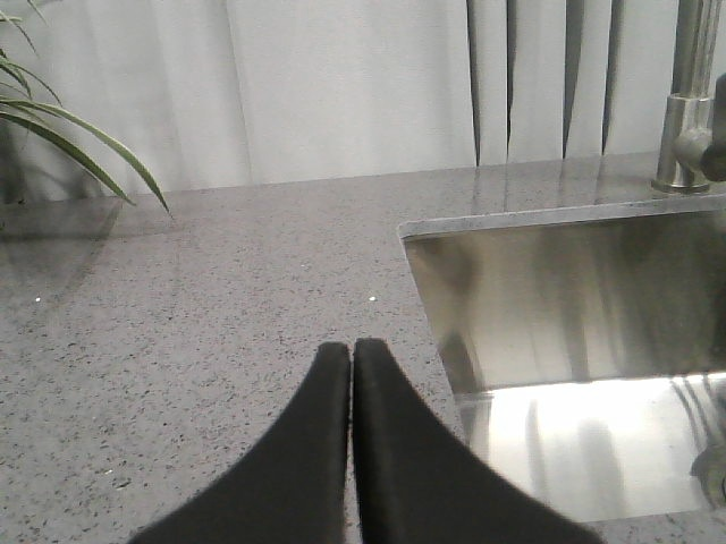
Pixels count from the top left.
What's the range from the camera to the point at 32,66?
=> It's roughly 0.635 m from the lens.
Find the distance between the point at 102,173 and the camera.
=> 0.669 m, roughly.
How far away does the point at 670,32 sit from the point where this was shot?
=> The depth is 0.638 m.
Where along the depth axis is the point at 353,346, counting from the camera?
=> Around 0.343 m.
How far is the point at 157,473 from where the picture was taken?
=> Maybe 0.258 m.
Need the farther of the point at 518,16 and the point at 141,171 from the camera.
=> The point at 518,16 sits farther back.
